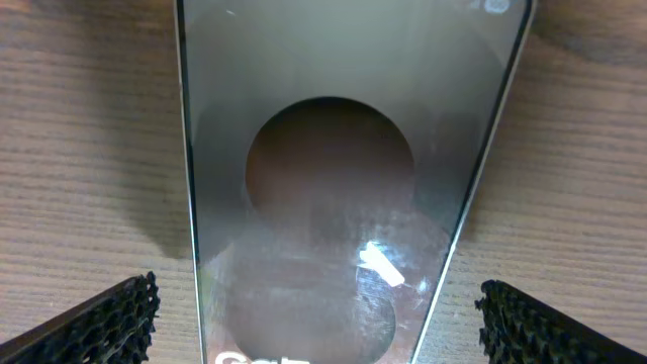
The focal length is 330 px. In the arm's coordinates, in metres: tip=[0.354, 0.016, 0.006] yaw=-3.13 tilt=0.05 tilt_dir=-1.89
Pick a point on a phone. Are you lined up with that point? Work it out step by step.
Phone: at (345, 91)
Where the gripper would land: (322, 267)
Offset right in the image ≈ 0.006 m
Offset up in the image ≈ 0.057 m
Image right, in the arm's axes = (cos(yaw), sin(yaw)) = (cos(-3.13), sin(-3.13)) = (-1.000, -0.012)
Image up, in the arm's axes = (-sin(yaw), cos(yaw)) = (0.012, -1.000)
Move = offset right * image right + offset up * image up = 0.006 * (-1.000, -0.012) + 0.057 * (0.012, -1.000) = (-0.005, -0.057) m
Goal = tip + move = (0.354, 0.016) + (-0.005, -0.057) = (0.349, -0.041) m
Length of the move = sqrt((-0.005)^2 + (-0.057)^2) = 0.057 m
Lined up (within 0.02 m)? 0.057 >= 0.02, so no
